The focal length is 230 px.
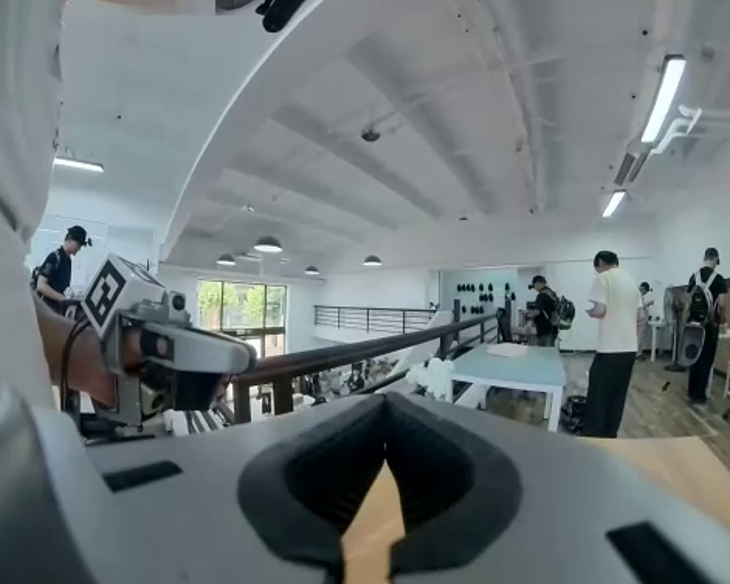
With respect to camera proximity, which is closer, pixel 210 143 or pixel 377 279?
pixel 210 143

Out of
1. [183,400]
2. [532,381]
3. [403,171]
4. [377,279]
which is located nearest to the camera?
[183,400]

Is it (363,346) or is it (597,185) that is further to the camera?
(597,185)

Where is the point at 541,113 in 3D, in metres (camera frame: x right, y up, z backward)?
(2.116, 2.179, -1.940)

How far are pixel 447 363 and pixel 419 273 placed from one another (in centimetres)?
591.9

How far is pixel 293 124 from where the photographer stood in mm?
2774

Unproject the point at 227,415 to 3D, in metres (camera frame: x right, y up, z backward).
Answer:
(-0.497, -0.442, -0.733)

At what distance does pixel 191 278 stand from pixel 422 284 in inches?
258.76

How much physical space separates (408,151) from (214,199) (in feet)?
13.26

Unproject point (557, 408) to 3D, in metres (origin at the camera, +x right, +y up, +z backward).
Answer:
(1.082, -0.687, -1.017)

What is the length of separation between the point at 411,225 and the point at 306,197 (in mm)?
3169

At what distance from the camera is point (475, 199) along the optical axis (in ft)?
14.83

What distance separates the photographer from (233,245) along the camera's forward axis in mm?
6500

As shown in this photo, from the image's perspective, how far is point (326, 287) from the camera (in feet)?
23.71

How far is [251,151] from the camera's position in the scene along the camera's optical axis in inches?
132.37

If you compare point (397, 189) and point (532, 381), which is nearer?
point (532, 381)

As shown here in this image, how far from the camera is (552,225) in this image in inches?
176.29

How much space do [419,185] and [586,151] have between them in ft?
10.60

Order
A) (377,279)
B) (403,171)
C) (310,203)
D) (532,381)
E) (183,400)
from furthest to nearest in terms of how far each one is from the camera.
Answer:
(377,279), (310,203), (403,171), (532,381), (183,400)

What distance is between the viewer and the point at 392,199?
532.7 cm

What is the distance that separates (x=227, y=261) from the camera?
19.517ft

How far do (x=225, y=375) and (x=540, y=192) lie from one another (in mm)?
5296

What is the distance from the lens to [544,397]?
7.413 ft
